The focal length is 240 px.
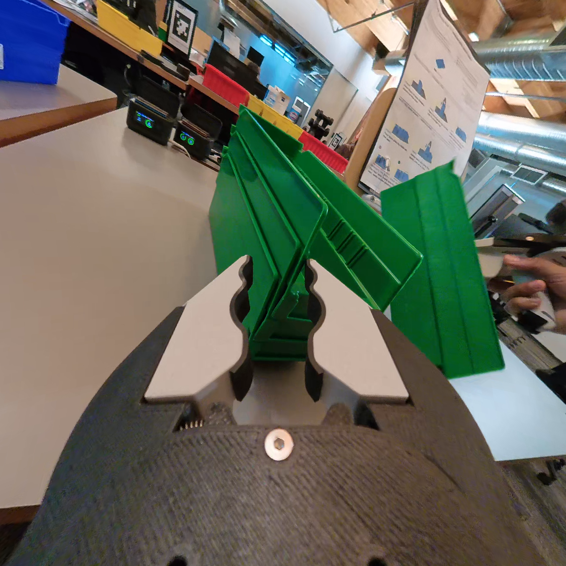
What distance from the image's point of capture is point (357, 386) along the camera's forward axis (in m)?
0.066

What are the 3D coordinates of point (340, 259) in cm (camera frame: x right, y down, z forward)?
(5.5, -2.3, 22.8)

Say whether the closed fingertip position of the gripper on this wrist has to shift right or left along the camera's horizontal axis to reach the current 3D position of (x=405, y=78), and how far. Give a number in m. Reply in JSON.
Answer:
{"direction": "right", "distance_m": 0.257}

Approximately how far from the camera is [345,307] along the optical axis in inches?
3.74

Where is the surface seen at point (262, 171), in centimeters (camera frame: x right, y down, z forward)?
(-1.8, -9.8, 20.8)

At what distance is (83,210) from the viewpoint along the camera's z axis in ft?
0.817

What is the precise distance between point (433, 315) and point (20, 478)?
364 millimetres

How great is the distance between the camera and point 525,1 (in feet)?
10.141

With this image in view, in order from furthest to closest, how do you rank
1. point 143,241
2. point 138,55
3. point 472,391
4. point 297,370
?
point 138,55 → point 472,391 → point 143,241 → point 297,370

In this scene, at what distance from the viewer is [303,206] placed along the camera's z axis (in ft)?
0.472

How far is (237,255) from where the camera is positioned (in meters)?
0.216

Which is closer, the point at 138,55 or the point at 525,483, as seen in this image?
the point at 138,55

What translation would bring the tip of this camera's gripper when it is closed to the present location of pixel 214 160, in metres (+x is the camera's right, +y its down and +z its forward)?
(-0.172, -0.292, 0.443)

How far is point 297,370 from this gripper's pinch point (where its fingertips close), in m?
0.137

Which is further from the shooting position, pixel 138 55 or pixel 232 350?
pixel 138 55

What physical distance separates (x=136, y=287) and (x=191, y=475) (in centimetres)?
20.7

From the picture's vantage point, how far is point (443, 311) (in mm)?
290

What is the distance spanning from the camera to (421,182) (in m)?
0.329

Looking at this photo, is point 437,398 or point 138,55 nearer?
point 437,398

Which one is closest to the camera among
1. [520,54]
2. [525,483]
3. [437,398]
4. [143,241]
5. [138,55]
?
[437,398]

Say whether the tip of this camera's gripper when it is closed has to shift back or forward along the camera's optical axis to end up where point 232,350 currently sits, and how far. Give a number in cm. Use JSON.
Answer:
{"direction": "back", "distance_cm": 7.7}

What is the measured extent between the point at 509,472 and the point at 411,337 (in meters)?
2.098

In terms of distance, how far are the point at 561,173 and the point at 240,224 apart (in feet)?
24.353

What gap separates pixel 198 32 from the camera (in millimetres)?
2501

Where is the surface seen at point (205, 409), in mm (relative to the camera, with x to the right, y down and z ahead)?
(-21, 34, 63)

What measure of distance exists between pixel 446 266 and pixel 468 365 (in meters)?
0.115

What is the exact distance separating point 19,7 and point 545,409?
3.825 ft
